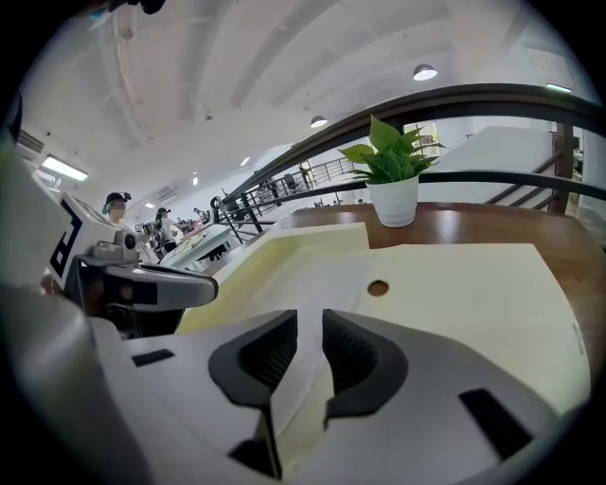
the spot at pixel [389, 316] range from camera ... 128 millimetres
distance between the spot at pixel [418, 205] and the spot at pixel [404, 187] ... 152 millimetres
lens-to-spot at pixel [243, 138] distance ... 3359 millimetres
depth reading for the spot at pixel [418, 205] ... 305 millimetres
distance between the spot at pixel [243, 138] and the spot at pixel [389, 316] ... 4751 millimetres
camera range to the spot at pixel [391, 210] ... 250 millimetres
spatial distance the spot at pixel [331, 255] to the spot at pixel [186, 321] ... 265 millimetres
